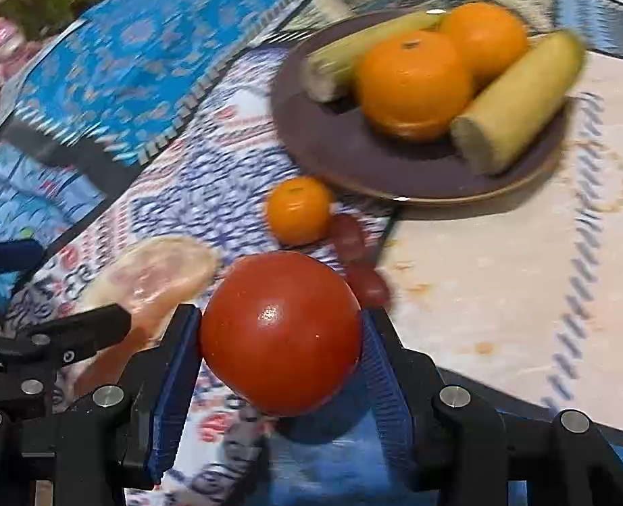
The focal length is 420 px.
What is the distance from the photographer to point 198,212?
228 mm

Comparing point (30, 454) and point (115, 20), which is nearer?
point (30, 454)

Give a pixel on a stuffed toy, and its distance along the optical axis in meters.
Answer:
[5,41], 0.661 meters

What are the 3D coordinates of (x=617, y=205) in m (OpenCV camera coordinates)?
(0.177, -0.022, 0.193)

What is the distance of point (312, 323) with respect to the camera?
0.11 m

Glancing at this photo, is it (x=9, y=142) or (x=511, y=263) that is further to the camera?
(x=9, y=142)

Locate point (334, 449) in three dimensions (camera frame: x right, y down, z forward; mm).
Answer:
(10, 76, 149)

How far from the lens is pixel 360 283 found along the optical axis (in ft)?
0.57

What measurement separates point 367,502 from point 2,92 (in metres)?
0.55

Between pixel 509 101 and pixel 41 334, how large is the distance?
0.774 ft

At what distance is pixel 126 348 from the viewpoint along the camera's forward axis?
180 millimetres

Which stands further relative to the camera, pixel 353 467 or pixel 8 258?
pixel 8 258

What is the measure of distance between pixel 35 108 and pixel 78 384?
28.2cm

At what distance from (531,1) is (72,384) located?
0.48 meters

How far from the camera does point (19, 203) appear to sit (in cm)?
29.1

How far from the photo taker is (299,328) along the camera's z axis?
107mm

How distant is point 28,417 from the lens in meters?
0.10

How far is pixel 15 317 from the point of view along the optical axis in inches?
7.33

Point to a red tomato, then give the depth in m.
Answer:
[280, 332], 0.107 m
